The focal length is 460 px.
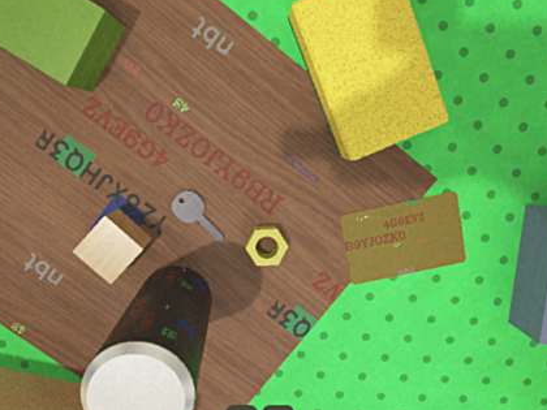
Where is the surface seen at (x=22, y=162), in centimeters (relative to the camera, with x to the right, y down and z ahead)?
(-17.6, -3.0, 31.7)

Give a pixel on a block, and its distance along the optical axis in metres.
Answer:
(112, 245), 0.298 metres

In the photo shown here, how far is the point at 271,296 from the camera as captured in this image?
13.54 inches

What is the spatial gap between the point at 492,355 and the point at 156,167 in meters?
0.292

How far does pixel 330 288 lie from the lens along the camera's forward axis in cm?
34.6

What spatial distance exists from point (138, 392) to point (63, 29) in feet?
0.669

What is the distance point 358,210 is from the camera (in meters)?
0.338

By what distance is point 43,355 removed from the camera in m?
0.340

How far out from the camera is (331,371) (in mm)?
357

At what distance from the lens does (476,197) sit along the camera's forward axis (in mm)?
343

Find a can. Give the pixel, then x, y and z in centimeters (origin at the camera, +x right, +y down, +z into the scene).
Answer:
(150, 361), at (-5.6, 7.1, 20.5)

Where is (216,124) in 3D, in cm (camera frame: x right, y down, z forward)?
(-4.0, -5.6, 32.2)

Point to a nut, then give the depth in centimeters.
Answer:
[271, 257], 32.8 centimeters

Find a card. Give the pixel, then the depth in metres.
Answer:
[404,238], 0.343 metres

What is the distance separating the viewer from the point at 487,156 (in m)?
0.339

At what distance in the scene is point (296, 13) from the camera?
11.24 inches

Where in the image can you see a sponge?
(367, 61)

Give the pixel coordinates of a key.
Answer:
[193, 211]

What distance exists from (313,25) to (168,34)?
98mm
